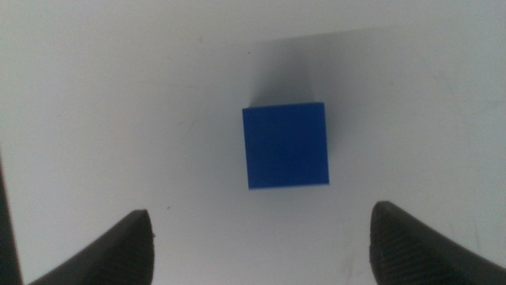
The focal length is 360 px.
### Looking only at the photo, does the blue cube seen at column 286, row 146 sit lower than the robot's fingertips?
No

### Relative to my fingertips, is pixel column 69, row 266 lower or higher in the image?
Lower

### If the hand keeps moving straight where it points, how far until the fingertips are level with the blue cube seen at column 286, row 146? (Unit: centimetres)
8.5 cm

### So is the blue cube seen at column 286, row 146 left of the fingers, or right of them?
Right

